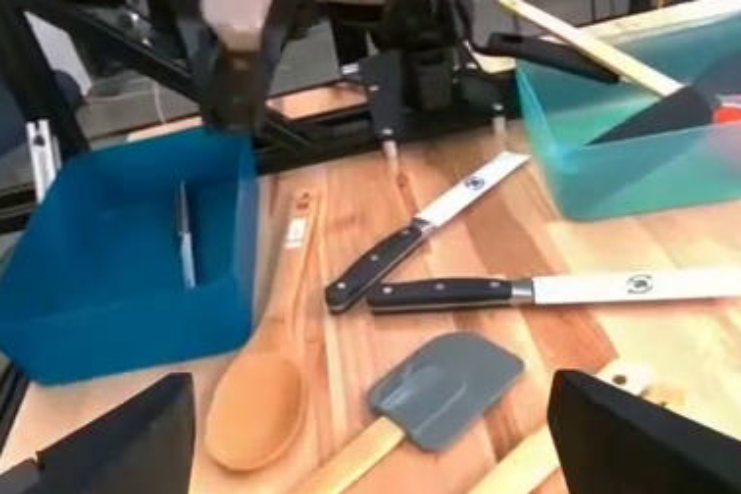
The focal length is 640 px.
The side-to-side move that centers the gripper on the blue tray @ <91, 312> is 16.6 centimetres left.
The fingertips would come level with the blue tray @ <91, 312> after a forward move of 29.0 centimetres.
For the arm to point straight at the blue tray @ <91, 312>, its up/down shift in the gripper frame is 10.9 centimetres down.
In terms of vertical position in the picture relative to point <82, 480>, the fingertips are further up.
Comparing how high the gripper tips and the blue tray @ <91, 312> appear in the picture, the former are lower.
